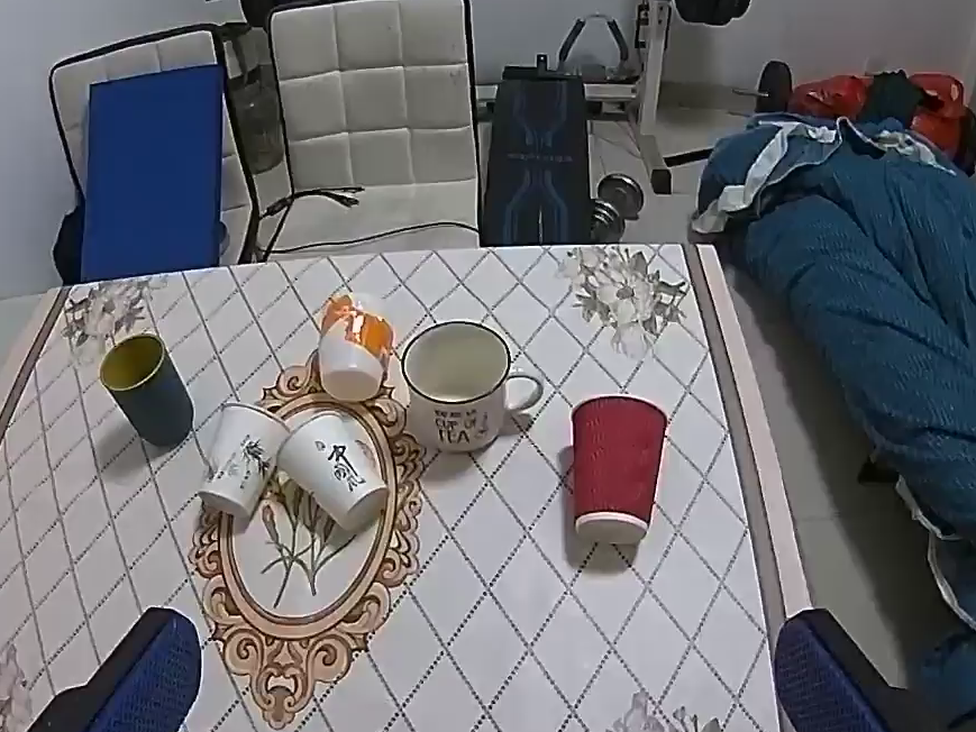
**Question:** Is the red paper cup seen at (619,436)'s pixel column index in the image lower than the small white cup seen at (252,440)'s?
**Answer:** no

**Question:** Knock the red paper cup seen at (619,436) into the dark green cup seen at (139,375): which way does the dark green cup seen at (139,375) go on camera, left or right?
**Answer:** left

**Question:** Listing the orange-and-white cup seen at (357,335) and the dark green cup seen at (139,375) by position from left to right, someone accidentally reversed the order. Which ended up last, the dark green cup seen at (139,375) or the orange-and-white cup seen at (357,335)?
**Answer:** the dark green cup

